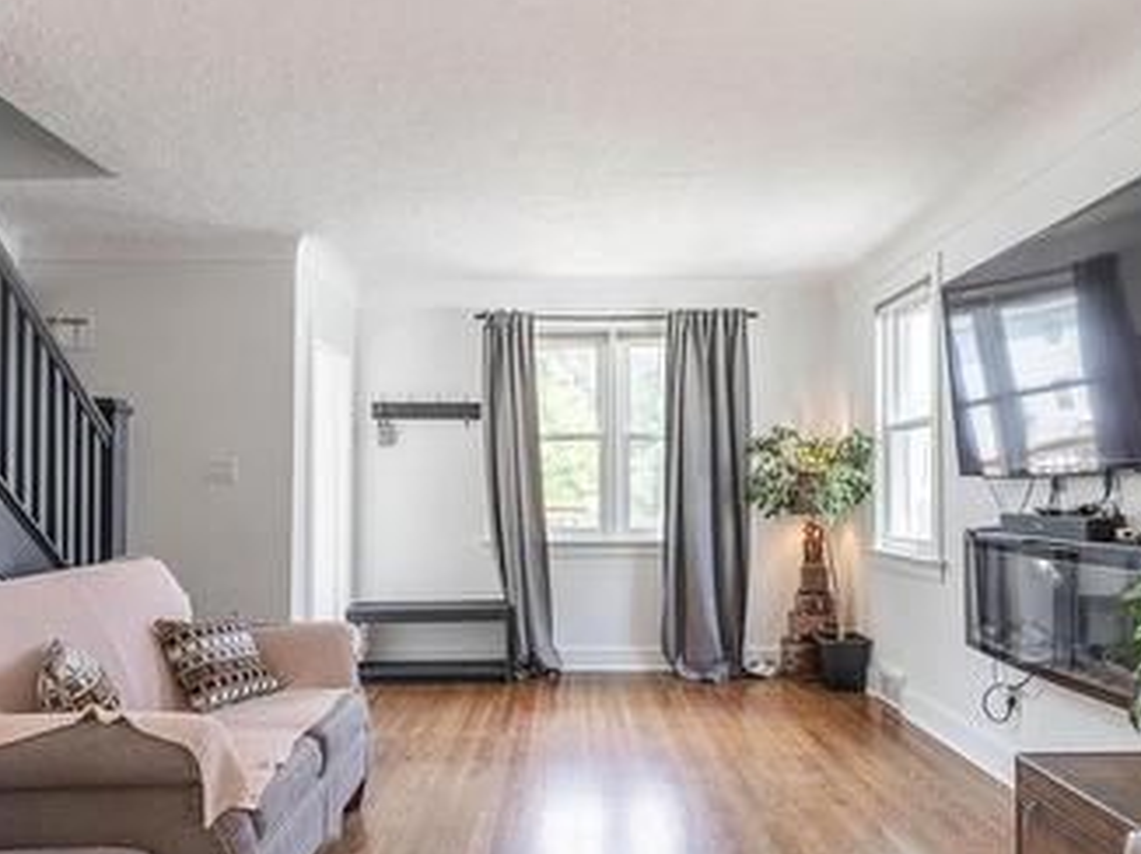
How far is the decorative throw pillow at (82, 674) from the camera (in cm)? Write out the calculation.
Edges: (36, 692), (118, 692)
True size ≈ 20.6 cm
Size in pixels = 118 − 36 = 82 px
Focal length ≈ 900 px
Distance from the camera = focal length × true size ÷ size in pixels = 900 × 20.6 ÷ 82 = 226.1 cm
